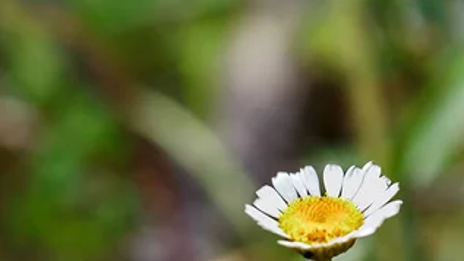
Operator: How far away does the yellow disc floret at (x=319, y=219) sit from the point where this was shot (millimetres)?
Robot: 170 mm or so.
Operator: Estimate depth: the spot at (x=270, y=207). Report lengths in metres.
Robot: It's roughly 0.175 m from the lens.
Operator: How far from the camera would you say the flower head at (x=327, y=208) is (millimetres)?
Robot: It's roughly 171 mm from the lens.
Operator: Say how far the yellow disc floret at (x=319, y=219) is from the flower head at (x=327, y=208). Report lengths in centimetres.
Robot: Roughly 0.2 cm in a straight line.
